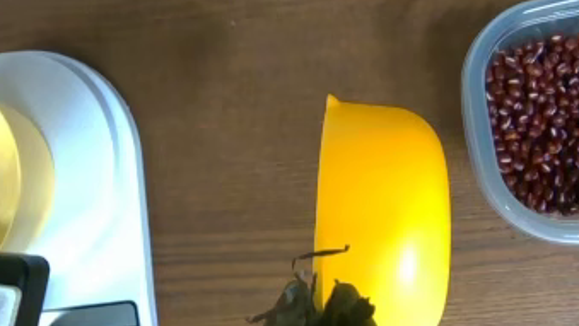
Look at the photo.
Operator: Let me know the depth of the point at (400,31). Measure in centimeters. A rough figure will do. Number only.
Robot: 34
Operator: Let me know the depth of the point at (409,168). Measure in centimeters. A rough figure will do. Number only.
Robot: 12
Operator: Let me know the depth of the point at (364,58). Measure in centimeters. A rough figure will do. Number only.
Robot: 34
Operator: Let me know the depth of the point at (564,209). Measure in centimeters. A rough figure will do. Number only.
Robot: 27
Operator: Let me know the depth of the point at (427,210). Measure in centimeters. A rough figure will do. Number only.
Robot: 12
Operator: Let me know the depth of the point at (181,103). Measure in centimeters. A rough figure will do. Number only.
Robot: 37
